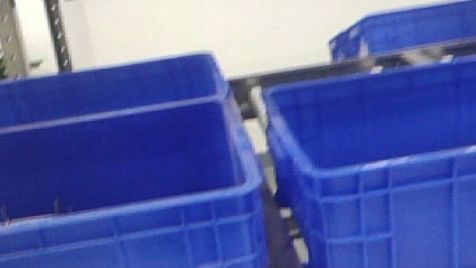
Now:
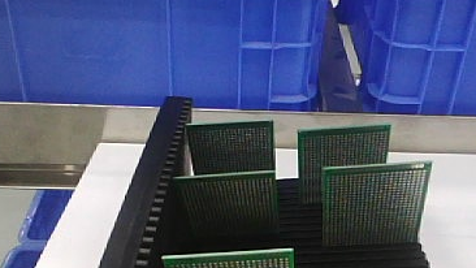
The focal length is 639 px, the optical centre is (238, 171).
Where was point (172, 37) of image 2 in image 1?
out of view
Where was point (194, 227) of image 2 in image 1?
out of view
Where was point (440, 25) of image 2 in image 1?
[364, 219]
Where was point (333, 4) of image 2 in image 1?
[274, 189]
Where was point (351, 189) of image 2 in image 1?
out of view
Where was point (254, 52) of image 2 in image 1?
out of view
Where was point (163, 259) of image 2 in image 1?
out of view
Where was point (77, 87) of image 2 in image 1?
out of view
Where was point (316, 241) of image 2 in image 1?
out of view
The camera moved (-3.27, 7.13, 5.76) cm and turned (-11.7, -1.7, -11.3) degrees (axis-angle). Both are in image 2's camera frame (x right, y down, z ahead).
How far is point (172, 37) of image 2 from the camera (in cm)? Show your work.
Same point in image 1: out of view, so can't triangulate
Depth by eye ≈ 56.0 cm
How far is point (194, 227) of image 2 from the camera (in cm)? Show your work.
Same point in image 1: out of view, so can't triangulate
Depth by eye ≈ 40.6 cm
